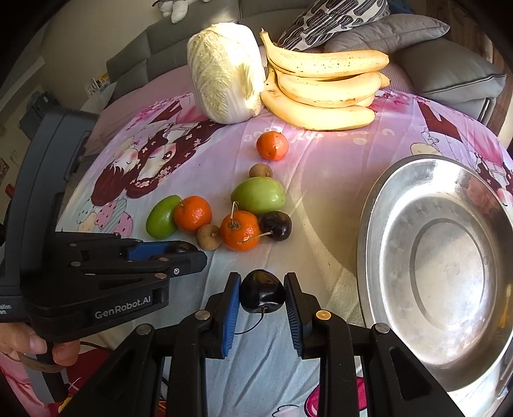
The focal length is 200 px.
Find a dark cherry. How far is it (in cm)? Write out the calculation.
Pixel: (276, 222)
Edges: (261, 217), (291, 232)
Apparent span = √((291 - 261)² + (232 - 217)²) = 34 px
Physical span ≈ 2.9 cm
Depth = focal length × physical span / apparent span = 200 × 2.9 / 34 = 17.1 cm
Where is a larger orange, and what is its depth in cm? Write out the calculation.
Pixel: (239, 227)
Edges: (235, 211), (244, 251)
Apparent span = √((244 - 235)² + (251 - 211)²) = 41 px
Physical span ≈ 3.6 cm
Depth = focal length × physical span / apparent span = 200 × 3.6 / 41 = 17.6 cm
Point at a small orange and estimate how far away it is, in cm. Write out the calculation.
Pixel: (193, 213)
Edges: (176, 225), (208, 203)
Apparent span = √((208 - 176)² + (225 - 203)²) = 39 px
Physical span ≈ 4.0 cm
Depth = focal length × physical span / apparent span = 200 × 4.0 / 39 = 20.5 cm
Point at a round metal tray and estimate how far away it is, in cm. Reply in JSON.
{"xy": [410, 242], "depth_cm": 14.6}
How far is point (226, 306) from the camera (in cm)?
8.7
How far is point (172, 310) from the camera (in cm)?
16.8
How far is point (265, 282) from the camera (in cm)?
11.4
